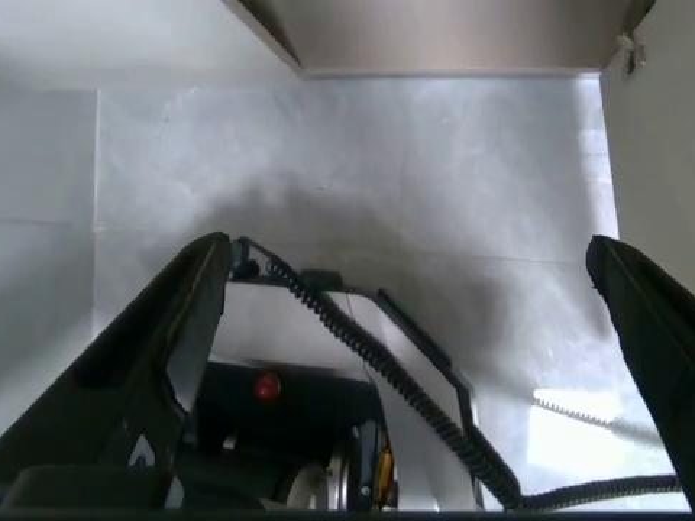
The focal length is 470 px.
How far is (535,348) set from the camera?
691 mm

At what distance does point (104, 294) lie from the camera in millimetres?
886

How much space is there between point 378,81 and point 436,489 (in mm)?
579

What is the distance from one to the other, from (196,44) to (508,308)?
1.782ft

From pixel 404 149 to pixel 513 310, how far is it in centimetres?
29.6

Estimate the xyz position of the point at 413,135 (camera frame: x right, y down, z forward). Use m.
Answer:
(0.103, -0.194, 0.731)

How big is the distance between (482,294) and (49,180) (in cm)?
70.8

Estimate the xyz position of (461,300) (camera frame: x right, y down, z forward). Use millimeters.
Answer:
(174, 60, 719)

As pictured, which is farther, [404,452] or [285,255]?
[285,255]

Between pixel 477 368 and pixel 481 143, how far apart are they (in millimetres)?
341

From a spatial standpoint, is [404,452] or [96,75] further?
[96,75]

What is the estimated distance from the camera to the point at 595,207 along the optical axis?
2.174 ft

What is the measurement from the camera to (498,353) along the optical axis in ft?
2.324

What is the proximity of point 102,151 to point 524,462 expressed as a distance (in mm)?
874

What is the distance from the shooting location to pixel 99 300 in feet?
2.919

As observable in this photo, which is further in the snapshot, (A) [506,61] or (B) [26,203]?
(B) [26,203]

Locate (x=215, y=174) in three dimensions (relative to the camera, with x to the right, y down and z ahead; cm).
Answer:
(-22.0, -14.5, 81.3)

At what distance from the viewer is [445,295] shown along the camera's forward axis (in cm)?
72.6

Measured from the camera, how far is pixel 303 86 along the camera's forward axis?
77.1 centimetres

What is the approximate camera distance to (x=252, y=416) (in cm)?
57.2

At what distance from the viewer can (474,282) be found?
71.3 cm
